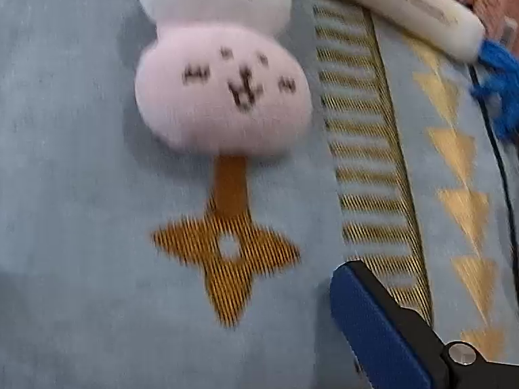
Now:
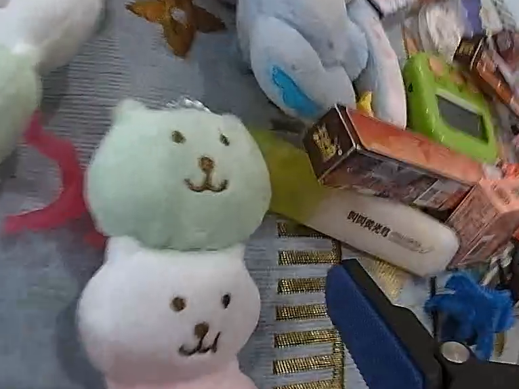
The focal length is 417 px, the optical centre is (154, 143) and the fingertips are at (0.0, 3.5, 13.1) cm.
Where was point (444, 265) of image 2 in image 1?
[476, 50]
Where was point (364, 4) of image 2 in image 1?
out of view
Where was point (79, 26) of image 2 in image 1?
out of view
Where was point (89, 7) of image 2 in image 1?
out of view
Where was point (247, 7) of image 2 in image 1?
out of view
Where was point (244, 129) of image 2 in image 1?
out of view
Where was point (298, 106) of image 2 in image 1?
out of view
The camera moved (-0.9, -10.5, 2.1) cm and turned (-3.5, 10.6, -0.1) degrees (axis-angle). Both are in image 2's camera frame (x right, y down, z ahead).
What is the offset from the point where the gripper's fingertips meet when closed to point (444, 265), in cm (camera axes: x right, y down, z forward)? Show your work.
Same point in image 1: (476, 50)
Lens distortion: too large to triangulate
Depth ≈ 14.3 cm
Right of the camera ≈ 12.6 cm
Down from the camera ≈ 5.3 cm
From the fingertips = (right, down, depth) − fingertips = (12.6, 5.3, 14.3) − (0.0, 3.5, 13.1) = (12.6, 1.8, 1.2) cm
Would closing now pinch that exact spot? no
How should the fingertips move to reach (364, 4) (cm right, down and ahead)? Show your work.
Same point in image 1: out of view, so can't triangulate
Depth ≈ 17.4 cm
Right of the camera ≈ 10.1 cm
Down from the camera ≈ -6.7 cm
From the fingertips = (right, down, depth) − fingertips = (10.1, -6.7, 17.4) − (0.0, 3.5, 13.1) = (10.1, -10.2, 4.3) cm
Would closing now pinch that exact spot? no
